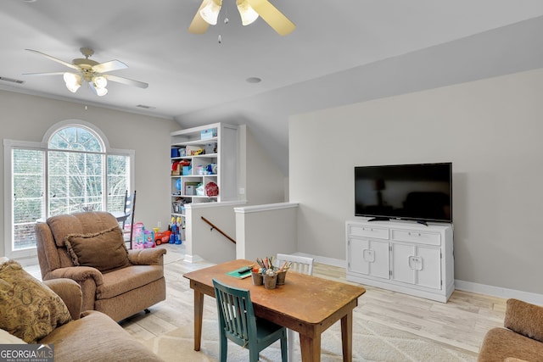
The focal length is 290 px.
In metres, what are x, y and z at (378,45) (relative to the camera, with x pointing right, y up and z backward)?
(1.16, 1.46, -3.13)

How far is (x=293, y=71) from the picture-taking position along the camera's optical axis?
393 cm

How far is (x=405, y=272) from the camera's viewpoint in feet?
11.1

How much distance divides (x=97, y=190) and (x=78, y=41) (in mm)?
3361

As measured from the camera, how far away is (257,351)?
5.38 feet

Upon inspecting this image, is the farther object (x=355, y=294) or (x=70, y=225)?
(x=70, y=225)

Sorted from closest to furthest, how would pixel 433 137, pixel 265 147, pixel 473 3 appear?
pixel 473 3, pixel 433 137, pixel 265 147

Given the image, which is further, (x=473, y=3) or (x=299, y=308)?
(x=473, y=3)

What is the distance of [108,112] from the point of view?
18.8ft

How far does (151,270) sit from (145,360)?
61.1 inches

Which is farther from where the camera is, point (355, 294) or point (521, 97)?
point (521, 97)

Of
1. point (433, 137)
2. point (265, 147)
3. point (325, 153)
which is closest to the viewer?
point (433, 137)

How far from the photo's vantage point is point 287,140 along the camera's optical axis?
19.1ft

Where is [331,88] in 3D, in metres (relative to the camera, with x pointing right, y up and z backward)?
(0.88, 1.36, -4.25)

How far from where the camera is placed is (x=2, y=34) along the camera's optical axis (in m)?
2.89

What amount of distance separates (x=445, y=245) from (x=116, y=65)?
3.96 m

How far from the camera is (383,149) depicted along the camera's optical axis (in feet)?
13.2

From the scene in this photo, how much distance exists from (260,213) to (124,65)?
2.56 metres

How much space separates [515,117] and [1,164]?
6.99m

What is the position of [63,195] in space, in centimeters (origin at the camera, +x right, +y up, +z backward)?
(-372, -26, -518)

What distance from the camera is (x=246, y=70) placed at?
3926 mm

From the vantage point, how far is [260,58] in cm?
354

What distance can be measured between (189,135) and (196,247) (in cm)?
318
